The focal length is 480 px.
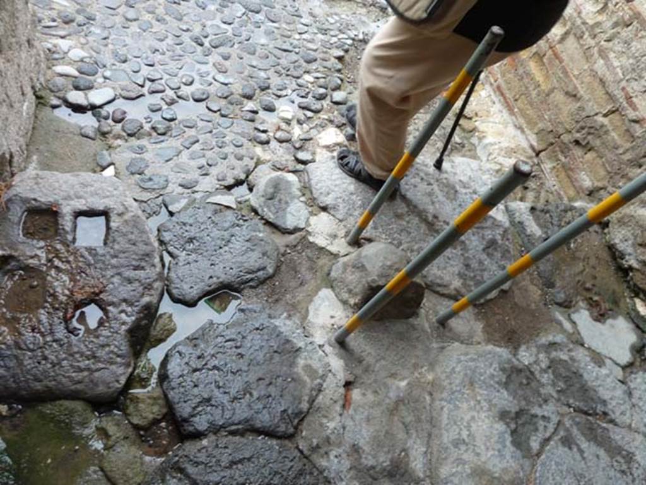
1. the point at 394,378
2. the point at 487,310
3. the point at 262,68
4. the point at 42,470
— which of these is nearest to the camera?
the point at 42,470

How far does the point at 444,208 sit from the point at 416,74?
0.77 m

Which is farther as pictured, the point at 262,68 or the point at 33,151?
the point at 262,68

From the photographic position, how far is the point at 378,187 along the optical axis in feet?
7.41

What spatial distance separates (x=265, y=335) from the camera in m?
1.69

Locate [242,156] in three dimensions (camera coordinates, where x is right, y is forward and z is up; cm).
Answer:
(-37, 222, 40)

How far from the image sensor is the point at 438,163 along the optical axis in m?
2.45

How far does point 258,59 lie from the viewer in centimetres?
270

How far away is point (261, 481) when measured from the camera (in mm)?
1399

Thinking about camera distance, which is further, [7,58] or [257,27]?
[257,27]

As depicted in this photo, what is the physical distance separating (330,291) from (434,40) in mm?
973

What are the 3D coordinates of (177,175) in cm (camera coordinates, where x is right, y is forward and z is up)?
(-62, 206, 29)

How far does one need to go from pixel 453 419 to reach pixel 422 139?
0.96 metres

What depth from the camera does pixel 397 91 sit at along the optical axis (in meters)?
1.77

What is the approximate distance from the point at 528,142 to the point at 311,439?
84.4 inches

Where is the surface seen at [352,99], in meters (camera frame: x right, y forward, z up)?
(0.16, 2.71, 0.80)

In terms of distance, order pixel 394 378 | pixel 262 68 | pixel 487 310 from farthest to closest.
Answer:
pixel 262 68, pixel 487 310, pixel 394 378

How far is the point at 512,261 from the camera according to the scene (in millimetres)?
2221

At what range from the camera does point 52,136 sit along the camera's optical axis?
202 centimetres

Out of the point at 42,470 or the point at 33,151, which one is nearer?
the point at 42,470

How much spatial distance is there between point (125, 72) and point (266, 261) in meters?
1.25

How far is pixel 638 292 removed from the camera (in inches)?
88.9

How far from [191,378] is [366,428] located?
587 millimetres
